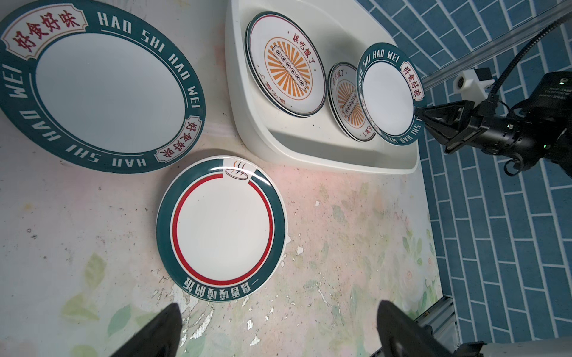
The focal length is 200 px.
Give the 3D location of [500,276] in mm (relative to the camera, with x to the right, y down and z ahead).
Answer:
(671, 229, 603)

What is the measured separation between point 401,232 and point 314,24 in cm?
53.2

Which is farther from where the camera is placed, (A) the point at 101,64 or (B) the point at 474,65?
(B) the point at 474,65

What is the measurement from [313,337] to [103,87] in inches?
17.30

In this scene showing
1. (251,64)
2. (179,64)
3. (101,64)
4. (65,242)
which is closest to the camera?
(65,242)

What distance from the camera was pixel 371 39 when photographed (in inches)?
18.63

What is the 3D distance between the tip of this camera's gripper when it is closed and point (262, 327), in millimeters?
236

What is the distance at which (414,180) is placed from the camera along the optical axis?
0.663 m

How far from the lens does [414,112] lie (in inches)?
15.40

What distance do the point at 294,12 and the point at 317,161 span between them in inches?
12.40

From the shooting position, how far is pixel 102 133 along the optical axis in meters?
0.219

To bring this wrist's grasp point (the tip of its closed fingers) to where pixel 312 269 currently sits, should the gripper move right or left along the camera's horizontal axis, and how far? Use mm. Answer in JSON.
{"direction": "right", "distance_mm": 61}

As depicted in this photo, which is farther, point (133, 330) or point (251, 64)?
point (251, 64)

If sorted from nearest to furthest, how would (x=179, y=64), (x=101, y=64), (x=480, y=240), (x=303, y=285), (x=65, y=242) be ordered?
(x=65, y=242) < (x=101, y=64) < (x=179, y=64) < (x=303, y=285) < (x=480, y=240)

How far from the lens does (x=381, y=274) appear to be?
0.480m

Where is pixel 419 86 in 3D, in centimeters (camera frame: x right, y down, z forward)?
(28.0, -20.0, 39.6)

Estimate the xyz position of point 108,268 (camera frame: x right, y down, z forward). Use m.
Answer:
(-0.177, 0.071, 0.209)

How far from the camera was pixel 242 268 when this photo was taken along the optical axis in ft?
0.923

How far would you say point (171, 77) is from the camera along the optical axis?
262 millimetres

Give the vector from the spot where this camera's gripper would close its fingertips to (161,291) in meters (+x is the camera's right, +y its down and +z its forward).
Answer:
(-0.134, 0.054, 0.138)

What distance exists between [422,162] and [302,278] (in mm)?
710

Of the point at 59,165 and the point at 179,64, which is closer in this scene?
the point at 59,165

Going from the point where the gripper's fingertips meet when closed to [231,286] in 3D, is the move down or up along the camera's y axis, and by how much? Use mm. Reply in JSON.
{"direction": "down", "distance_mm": 62}

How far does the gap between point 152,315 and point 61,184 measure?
156mm

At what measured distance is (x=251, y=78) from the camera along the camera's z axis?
0.335 metres

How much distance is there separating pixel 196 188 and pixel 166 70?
148 mm

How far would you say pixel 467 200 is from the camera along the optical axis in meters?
0.667
